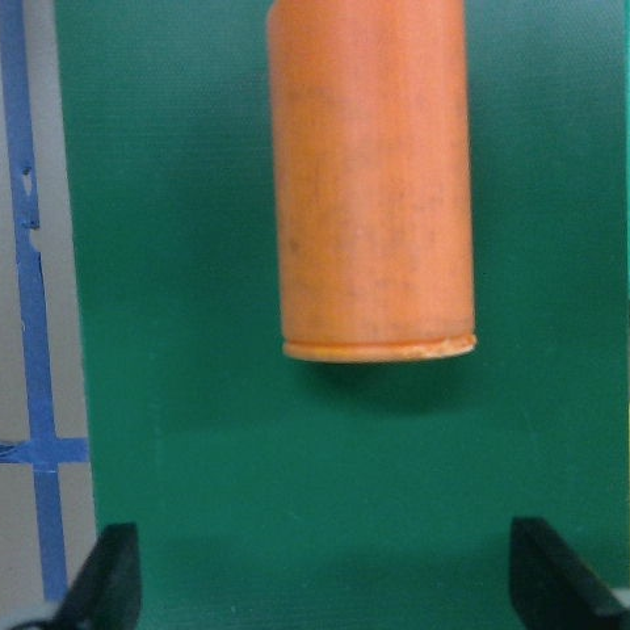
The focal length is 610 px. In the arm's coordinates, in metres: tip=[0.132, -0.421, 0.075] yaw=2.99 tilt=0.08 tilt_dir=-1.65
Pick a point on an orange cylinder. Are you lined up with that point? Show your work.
Orange cylinder: pixel (368, 72)
Going straight down, the gripper lands at: (318, 519)
Error right in the image ~ 0.012 m
Error up in the image ~ 0.110 m
Image right, in the arm's axes = (cos(yaw), sin(yaw)) = (cos(2.99), sin(2.99)) = (-0.989, 0.151)
Image up, in the arm's axes = (-sin(yaw), cos(yaw)) = (-0.151, -0.989)
Move = error right * image right + error up * image up = 0.012 * (-0.989, 0.151) + 0.110 * (-0.151, -0.989) = (-0.028, -0.107) m
New position = tip + move = (0.132, -0.421) + (-0.028, -0.107) = (0.104, -0.528) m
Length of the move = sqrt((-0.028)**2 + (-0.107)**2) = 0.111 m
Lined up (within 0.02 m)? 0.111 >= 0.02, so no
